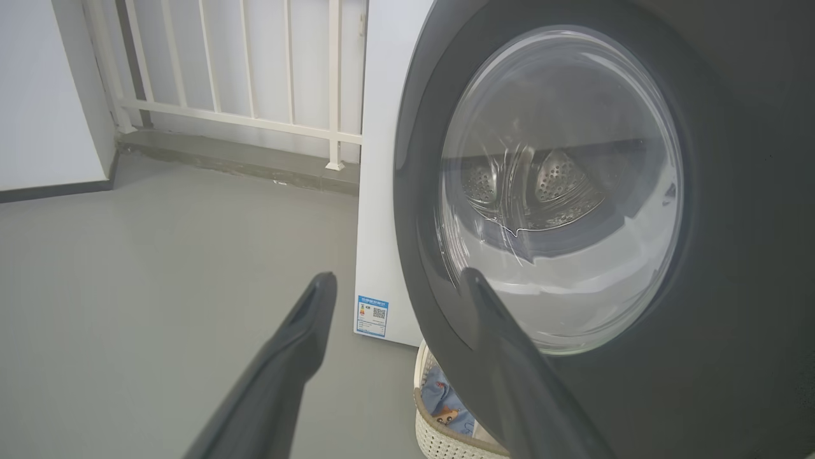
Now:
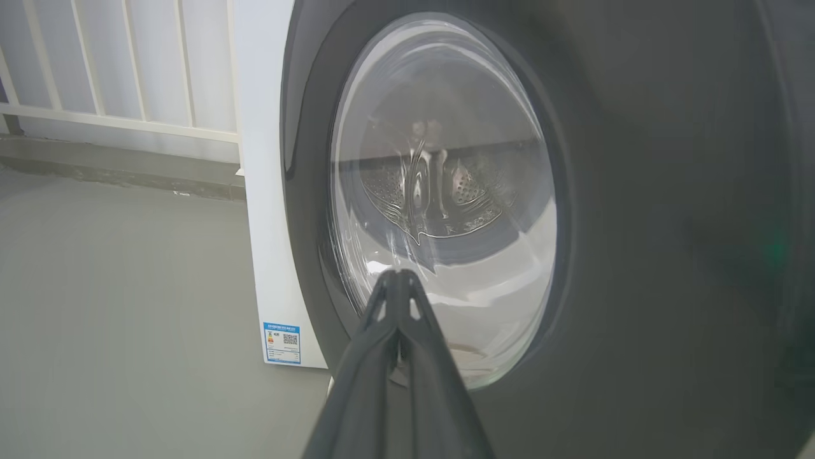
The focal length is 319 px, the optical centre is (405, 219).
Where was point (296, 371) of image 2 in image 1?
[379, 343]
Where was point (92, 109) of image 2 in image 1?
[210, 107]
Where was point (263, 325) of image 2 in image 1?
[358, 298]
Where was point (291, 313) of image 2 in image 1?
[383, 290]
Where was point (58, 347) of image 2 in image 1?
[188, 302]
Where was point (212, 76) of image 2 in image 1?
[311, 79]
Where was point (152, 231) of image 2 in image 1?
[257, 213]
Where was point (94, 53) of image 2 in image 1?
[215, 58]
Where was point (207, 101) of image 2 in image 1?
[305, 100]
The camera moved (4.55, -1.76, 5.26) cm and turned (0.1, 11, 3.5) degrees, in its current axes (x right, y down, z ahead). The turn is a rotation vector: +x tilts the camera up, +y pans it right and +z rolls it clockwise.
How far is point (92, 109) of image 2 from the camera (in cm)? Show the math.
In image 1: (210, 107)
Lens distortion: too large to triangulate
Depth by eye ≈ 116.7 cm
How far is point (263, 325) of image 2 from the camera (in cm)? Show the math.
In image 1: (358, 298)
Lens distortion: small
With the camera's turn undone = (358, 298) rotated by (-0.1, -11, -3.5) degrees = (298, 307)
Shift in x = 298 − 263 = 35 px
Pixels from centre = 298 − 405 = -107 px
Depth = (focal length × move right − pixels from centre × move ahead) ÷ shift = (319 × 4.55 − (-107) × 5.26) ÷ 35 = (1451.45 − (-562.82)) ÷ 35 = 2014.27 ÷ 35 = 57.6 cm
